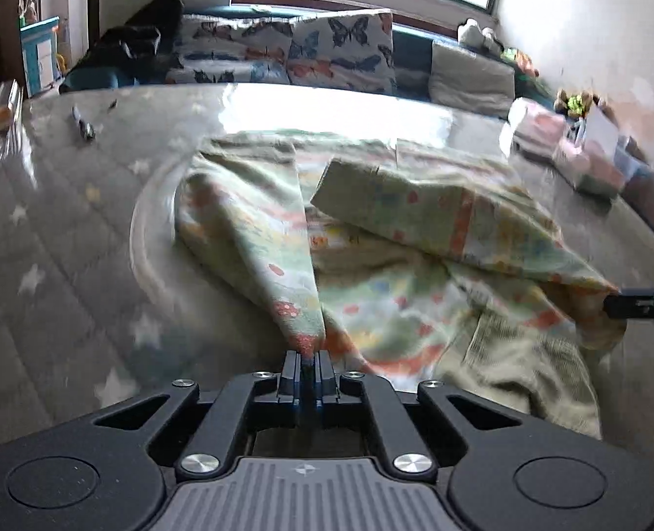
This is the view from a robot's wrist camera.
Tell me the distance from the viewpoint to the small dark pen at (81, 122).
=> 37.2 cm.
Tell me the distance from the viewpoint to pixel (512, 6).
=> 213.6 cm.
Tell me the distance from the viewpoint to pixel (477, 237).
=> 27.3 cm.
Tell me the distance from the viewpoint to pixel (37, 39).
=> 193.3 cm.
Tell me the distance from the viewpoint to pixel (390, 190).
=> 27.8 cm.
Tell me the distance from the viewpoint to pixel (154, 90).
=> 49.5 cm.
